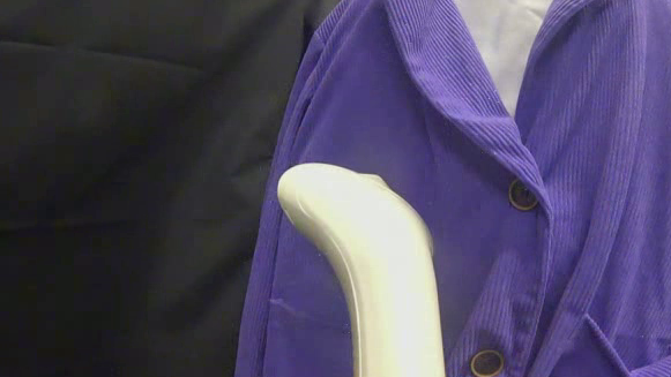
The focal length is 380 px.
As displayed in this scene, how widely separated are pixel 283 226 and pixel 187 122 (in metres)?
0.563

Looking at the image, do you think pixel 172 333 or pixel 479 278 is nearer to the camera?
pixel 479 278

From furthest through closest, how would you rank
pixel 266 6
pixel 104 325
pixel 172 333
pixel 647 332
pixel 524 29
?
pixel 266 6, pixel 172 333, pixel 104 325, pixel 524 29, pixel 647 332

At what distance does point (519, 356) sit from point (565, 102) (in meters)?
0.188

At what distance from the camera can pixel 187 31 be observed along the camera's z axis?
0.726m

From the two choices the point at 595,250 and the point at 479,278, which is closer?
the point at 595,250

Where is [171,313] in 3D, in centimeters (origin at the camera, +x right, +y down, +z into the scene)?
(-37.3, 29.8, 73.8)

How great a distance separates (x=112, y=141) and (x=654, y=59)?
78.6 centimetres

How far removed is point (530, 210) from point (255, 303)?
0.238 meters

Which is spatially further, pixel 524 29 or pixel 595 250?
pixel 524 29

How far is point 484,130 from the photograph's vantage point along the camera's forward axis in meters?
0.206

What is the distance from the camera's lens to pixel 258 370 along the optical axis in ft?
0.983

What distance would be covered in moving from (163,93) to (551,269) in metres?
0.757

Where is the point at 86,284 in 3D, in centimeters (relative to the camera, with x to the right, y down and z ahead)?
(-51.4, 19.7, 61.9)

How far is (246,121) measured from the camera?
845 mm

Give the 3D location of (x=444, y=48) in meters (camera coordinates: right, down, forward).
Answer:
(0.072, -0.116, 0.245)

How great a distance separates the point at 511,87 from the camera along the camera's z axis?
237mm

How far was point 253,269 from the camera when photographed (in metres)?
0.320

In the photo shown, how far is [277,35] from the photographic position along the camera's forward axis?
0.928m

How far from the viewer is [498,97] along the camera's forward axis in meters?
0.228

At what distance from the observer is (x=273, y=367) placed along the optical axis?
28.5 centimetres

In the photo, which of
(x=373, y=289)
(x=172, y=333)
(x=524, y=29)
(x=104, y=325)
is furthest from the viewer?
(x=172, y=333)

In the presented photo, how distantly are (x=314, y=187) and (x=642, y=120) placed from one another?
212 millimetres
